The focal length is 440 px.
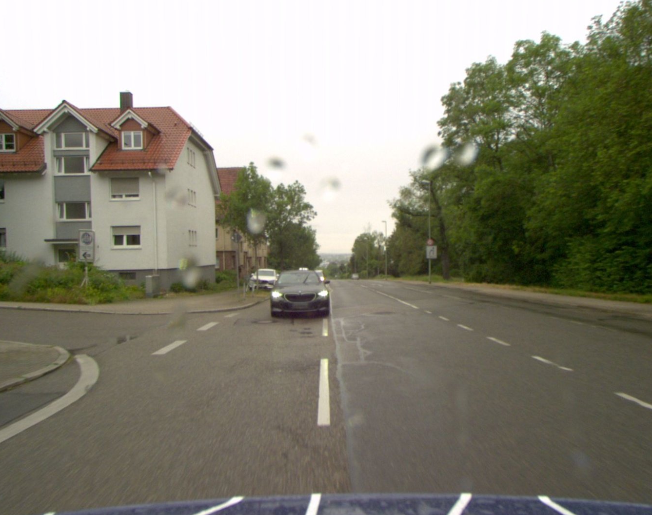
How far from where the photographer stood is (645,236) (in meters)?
18.7

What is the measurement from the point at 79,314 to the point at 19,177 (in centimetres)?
1436

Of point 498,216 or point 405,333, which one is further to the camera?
point 498,216

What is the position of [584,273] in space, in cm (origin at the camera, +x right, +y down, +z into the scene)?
(1400, 89, 2443)

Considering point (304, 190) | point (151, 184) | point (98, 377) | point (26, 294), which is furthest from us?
point (304, 190)

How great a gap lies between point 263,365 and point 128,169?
20.2 m

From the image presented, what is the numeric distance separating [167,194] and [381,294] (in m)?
13.3

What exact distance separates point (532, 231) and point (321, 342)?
102 feet

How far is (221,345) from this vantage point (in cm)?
978

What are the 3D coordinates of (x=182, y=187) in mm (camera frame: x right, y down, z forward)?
(-8937, -4297, 27470)

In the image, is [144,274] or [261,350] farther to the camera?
[144,274]

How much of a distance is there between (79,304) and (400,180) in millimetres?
64764

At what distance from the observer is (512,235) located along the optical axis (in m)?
36.6

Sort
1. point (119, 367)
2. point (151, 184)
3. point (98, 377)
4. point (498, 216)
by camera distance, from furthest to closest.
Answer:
1. point (498, 216)
2. point (151, 184)
3. point (119, 367)
4. point (98, 377)

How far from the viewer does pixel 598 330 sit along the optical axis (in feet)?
30.2

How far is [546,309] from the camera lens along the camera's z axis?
13.4 meters

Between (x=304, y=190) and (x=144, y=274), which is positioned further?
(x=304, y=190)

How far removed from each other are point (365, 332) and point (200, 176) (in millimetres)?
25050

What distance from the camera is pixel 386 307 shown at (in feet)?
47.3

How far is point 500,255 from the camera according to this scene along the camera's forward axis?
39.6 metres

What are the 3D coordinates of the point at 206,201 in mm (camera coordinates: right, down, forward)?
(-9037, -4149, 33293)

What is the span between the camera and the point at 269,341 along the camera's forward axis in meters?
10.2

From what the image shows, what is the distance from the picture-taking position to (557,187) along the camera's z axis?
2351cm
